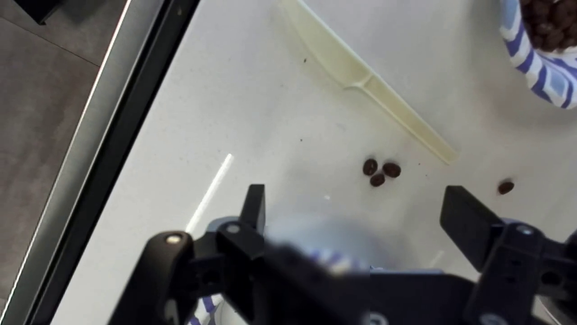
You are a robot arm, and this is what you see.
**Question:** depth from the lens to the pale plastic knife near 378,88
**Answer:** 0.189 m from the camera.

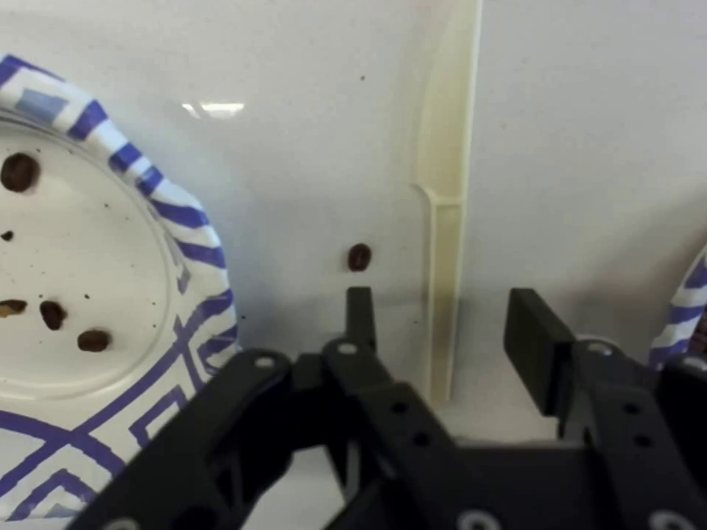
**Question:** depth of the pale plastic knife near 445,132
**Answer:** 0.171 m from the camera.

